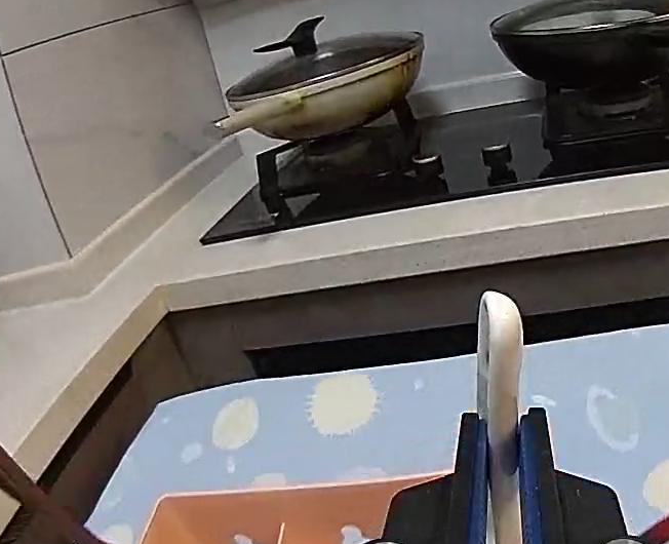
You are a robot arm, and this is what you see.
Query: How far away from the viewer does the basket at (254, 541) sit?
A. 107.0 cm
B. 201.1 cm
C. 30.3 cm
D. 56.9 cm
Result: C. 30.3 cm
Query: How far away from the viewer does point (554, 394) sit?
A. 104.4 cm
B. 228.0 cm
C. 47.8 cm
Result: C. 47.8 cm
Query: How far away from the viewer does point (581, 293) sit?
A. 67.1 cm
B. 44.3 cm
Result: A. 67.1 cm
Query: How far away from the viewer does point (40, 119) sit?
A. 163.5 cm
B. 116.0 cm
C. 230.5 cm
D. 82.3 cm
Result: D. 82.3 cm
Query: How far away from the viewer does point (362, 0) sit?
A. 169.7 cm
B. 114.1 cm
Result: B. 114.1 cm
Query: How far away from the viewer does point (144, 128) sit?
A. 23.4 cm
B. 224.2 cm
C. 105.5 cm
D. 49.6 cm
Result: C. 105.5 cm
